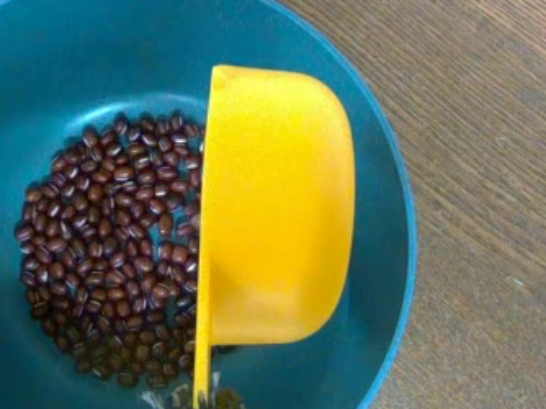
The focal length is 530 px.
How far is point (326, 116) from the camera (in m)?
0.111
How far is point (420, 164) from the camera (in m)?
0.261
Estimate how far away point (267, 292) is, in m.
0.107
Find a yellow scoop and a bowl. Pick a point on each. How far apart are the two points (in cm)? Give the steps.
Yellow scoop: at (278, 146), depth ~ 10.7 cm
Bowl: at (102, 41), depth ~ 19.0 cm
Offset in the image plane ~ 7.2 cm
Depth offset = 19.0 - 10.7 = 8.3 cm
Total distance = sqrt(offset in the image plane**2 + depth offset**2) = sqrt(7.2**2 + 8.3**2) = 11.0 cm
